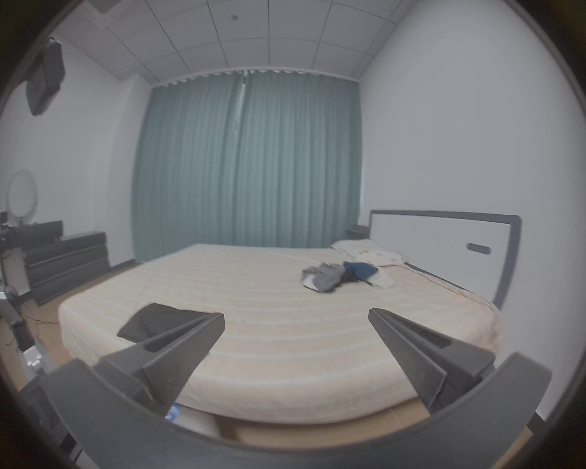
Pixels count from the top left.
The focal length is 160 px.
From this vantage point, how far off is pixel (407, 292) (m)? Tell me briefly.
0.69 meters from the camera.
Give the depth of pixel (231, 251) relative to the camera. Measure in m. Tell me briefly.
Pixel (231, 251) sits about 1.45 meters away.
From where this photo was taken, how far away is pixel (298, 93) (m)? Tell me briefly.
Approximately 1.72 meters.
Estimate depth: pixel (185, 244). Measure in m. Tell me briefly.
Somewhere near 1.85 meters.
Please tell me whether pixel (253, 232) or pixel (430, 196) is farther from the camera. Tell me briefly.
Pixel (253, 232) lies farther out.
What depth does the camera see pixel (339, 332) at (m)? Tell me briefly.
0.46 meters or so.
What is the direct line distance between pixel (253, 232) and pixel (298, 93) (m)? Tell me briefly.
Around 2.01 meters.
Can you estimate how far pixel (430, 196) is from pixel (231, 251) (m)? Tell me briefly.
1.74 meters
